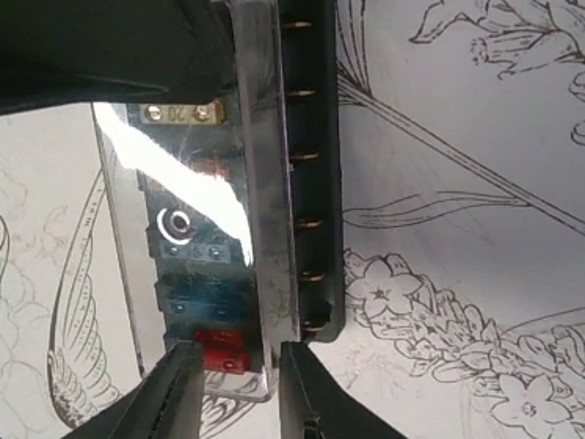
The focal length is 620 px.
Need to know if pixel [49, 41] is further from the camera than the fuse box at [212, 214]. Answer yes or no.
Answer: No
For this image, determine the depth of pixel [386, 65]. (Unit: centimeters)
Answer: Pixel [386, 65] sits about 15.6 cm away.
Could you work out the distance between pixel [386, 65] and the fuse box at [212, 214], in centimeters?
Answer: About 5.7 cm, straight-line.
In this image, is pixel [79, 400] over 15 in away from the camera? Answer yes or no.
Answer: No
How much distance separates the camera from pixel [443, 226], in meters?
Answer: Pixel [443, 226] sits about 0.163 m away.
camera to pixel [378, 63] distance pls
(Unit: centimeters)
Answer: About 15.6 cm.
